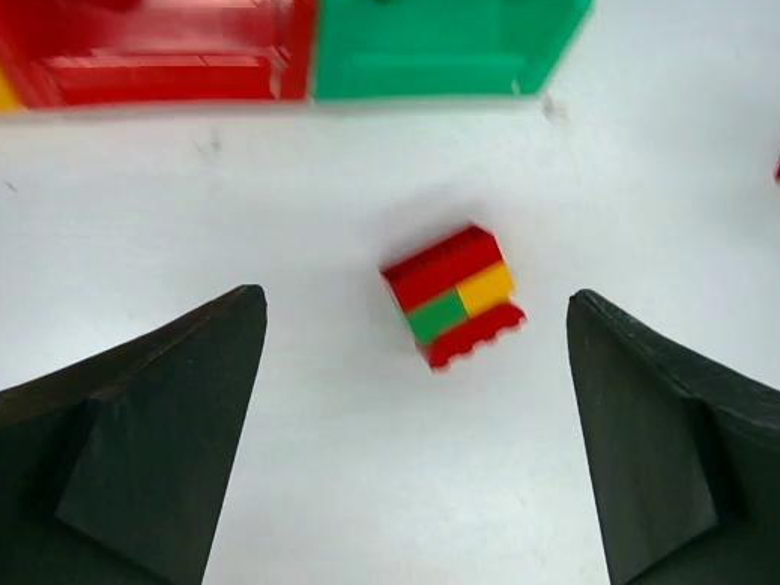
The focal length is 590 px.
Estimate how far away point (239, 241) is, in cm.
31.3
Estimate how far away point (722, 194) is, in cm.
40.2
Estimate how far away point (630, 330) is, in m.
0.11
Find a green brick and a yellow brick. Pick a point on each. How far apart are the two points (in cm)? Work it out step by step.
Green brick: pixel (444, 313), depth ~ 32.3 cm
Yellow brick: pixel (487, 287), depth ~ 32.7 cm
Gap across the image ~ 2.8 cm
Depth gap = 32.7 - 32.3 = 0.4 cm
Distance = sqrt(gap across the image**2 + depth gap**2) = sqrt(2.8**2 + 0.4**2) = 2.8 cm
